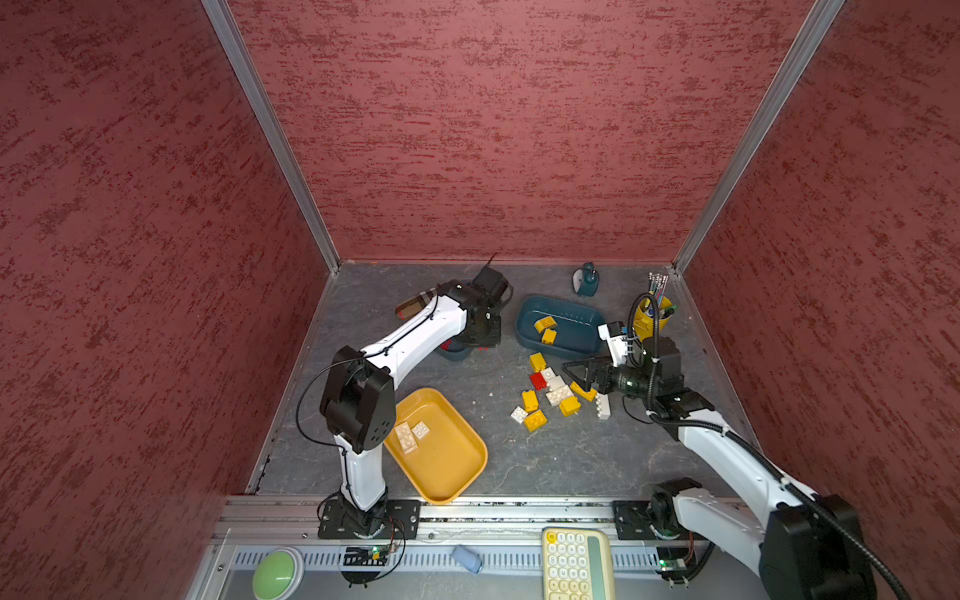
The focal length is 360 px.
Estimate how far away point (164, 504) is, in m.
0.622
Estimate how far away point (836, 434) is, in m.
0.710
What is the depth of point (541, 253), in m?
1.262
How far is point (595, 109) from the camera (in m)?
0.880
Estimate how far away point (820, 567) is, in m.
0.399
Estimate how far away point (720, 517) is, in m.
0.554
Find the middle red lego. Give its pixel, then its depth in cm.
(537, 379), 96.4 cm
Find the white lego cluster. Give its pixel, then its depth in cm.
(558, 390), 94.1 cm
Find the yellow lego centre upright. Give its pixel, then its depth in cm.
(530, 400), 90.7 cm
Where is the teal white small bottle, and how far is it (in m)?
(585, 280), 1.103 m
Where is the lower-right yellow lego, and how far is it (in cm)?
(570, 405), 89.9 cm
